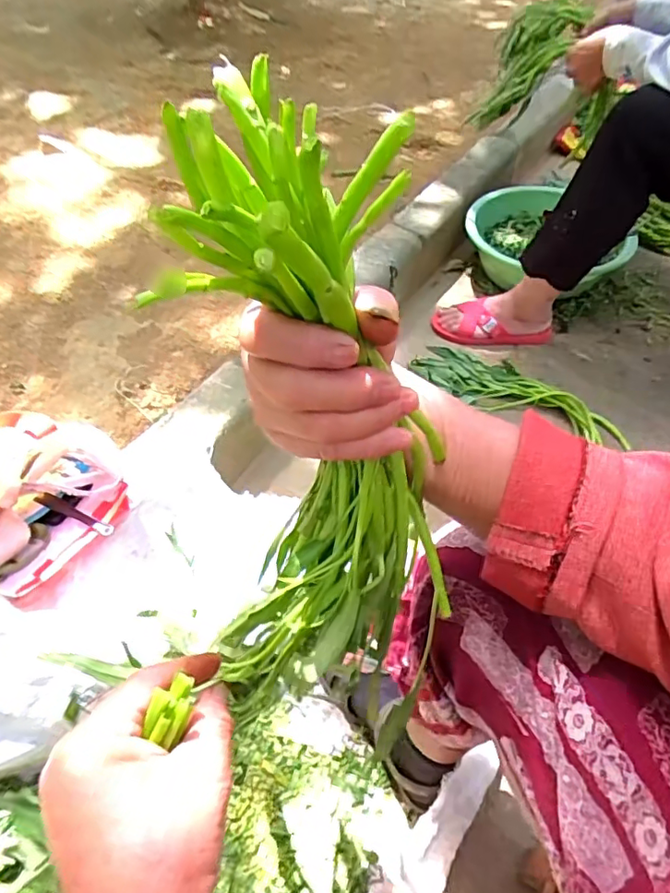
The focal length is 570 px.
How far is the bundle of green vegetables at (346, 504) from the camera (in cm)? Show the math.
Opposite edges: (265, 53), (310, 673)
Actual size ≈ 27.4 cm
Size in pixels = sqrt((310 - 265)^2 + (673 - 53)^2) = 622 px
Distance = focal length * actual size / size in pixels = 570 * 27.4 / 622 = 25.1 cm
